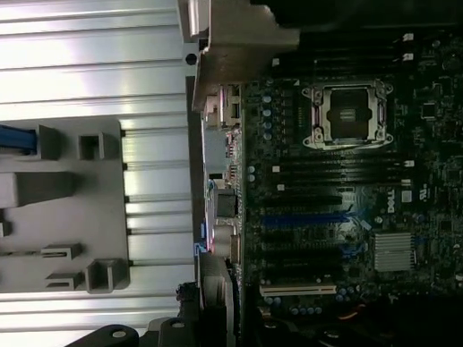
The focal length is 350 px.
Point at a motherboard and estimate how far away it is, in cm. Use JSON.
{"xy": [348, 175], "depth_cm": 39.9}
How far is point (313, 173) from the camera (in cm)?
39.9
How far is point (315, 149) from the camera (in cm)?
39.6
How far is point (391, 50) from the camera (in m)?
0.38
